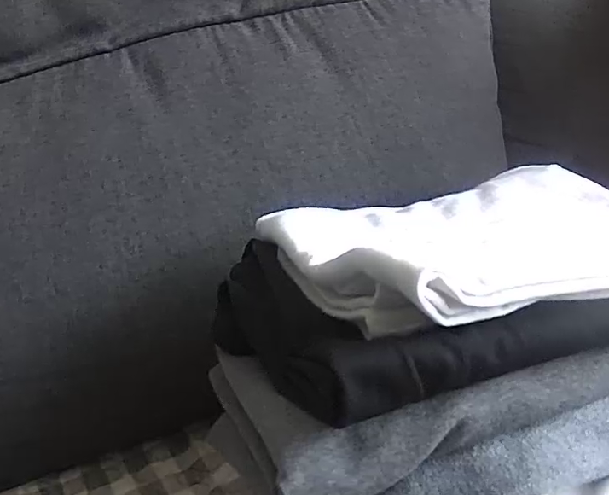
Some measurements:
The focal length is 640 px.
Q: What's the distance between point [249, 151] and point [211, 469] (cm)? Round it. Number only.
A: 20
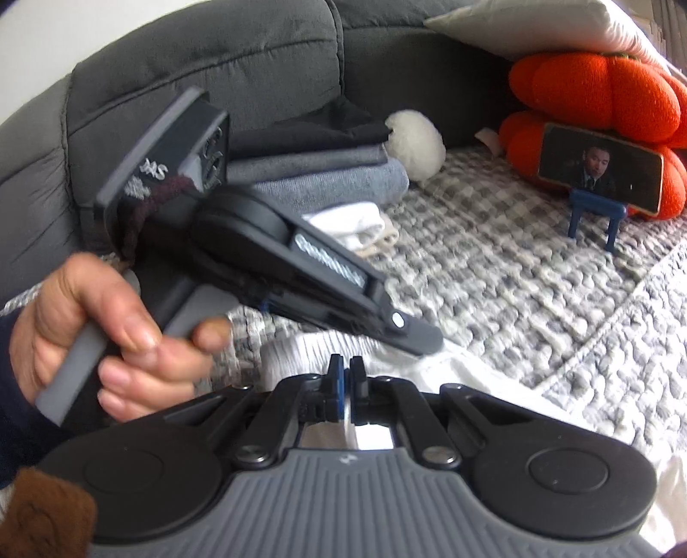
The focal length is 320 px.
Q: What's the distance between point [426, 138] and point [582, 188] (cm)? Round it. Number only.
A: 23
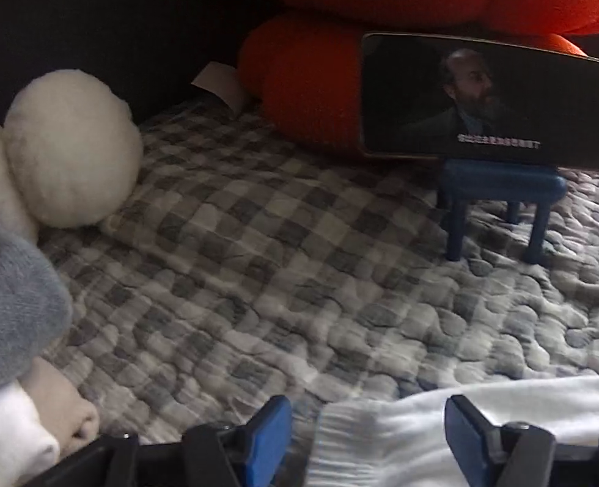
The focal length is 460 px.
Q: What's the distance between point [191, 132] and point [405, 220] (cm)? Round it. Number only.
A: 22
